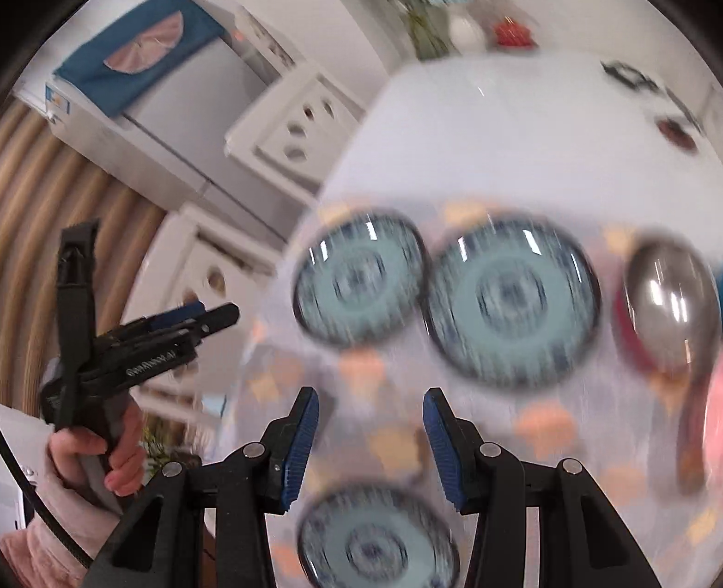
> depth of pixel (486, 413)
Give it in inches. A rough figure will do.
Pixel (486, 413) sits about 8 in away.
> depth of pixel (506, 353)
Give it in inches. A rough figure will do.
Pixel (506, 353) sits about 9 in away.
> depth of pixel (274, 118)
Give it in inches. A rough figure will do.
Pixel (274, 118) sits about 19 in away.
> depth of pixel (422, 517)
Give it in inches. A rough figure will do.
Pixel (422, 517) sits about 7 in away.
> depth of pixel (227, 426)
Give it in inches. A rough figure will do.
Pixel (227, 426) sits about 13 in away.
